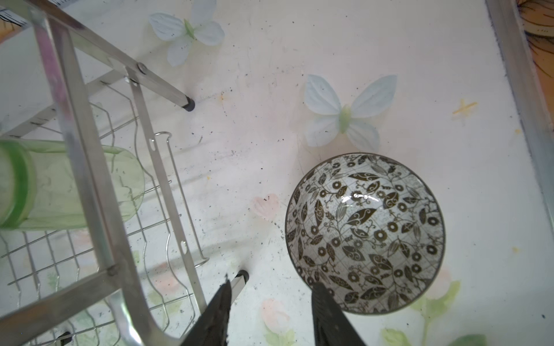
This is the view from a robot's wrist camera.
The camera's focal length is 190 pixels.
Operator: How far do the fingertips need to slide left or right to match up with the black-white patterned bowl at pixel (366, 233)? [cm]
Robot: right by 9.6
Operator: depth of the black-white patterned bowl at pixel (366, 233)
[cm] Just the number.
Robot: 19.3
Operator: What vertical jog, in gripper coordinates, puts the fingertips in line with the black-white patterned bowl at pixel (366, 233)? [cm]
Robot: down by 4.2
